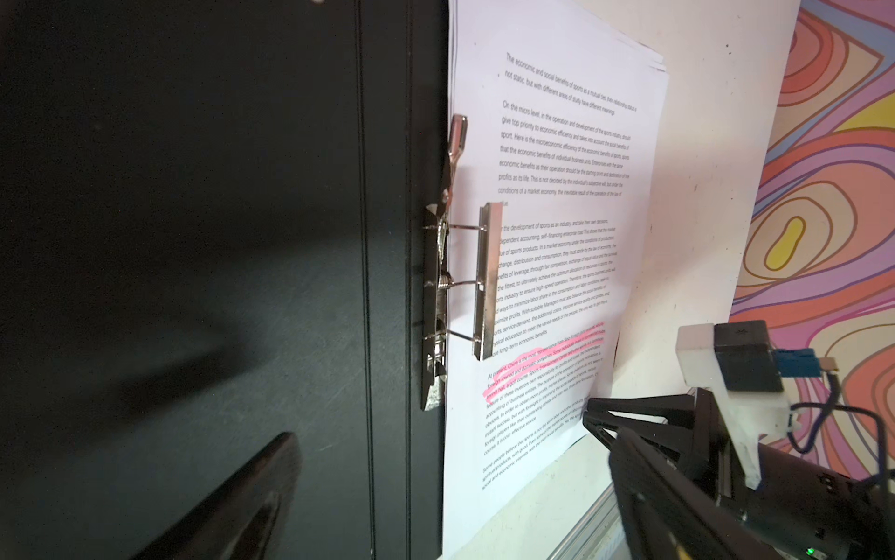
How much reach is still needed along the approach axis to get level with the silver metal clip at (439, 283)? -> 6.8 centimetres
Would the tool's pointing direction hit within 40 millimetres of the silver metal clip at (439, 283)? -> yes
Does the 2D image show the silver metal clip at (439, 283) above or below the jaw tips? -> above
